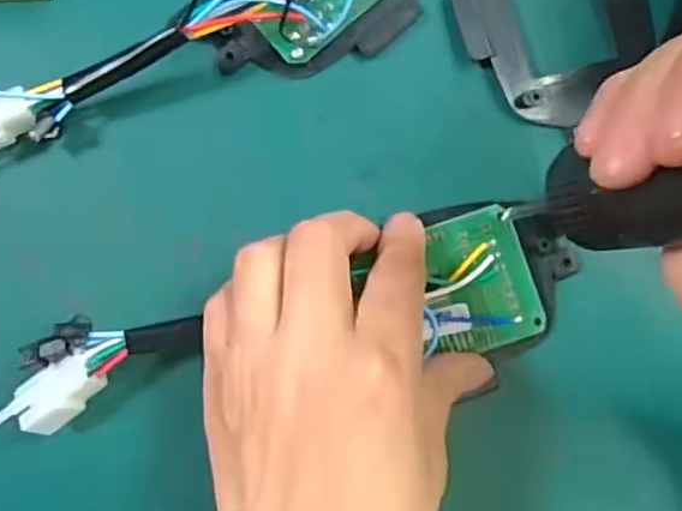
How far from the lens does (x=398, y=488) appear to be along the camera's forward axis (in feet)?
0.630

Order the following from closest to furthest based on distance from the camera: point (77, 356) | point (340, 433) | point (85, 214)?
point (340, 433), point (77, 356), point (85, 214)

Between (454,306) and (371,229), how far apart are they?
0.043 m

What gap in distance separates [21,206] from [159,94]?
0.230ft

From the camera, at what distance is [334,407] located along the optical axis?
0.625 feet

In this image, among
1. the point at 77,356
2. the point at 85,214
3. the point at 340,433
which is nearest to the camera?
the point at 340,433

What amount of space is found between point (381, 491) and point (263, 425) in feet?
0.122

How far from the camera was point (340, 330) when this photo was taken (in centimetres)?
19.9

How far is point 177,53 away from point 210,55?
1.3 centimetres

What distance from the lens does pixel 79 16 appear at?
252 mm

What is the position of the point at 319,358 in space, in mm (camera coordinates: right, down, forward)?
(-6, 28, 196)

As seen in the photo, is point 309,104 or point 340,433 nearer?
point 340,433

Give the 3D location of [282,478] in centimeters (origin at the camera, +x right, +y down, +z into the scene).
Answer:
(-1.7, 6.1, 19.6)

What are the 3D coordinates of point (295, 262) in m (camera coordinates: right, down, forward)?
(-0.014, 0.002, 0.212)

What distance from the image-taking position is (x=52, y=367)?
0.778ft

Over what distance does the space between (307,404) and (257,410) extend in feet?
0.056

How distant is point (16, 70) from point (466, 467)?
232mm

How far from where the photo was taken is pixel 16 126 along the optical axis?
24.0 cm

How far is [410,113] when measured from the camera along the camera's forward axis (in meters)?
0.257

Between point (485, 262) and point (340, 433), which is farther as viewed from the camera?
point (485, 262)

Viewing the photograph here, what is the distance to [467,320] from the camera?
255 millimetres

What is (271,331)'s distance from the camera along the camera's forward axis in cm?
20.7

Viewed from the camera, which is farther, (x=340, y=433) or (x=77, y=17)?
(x=77, y=17)
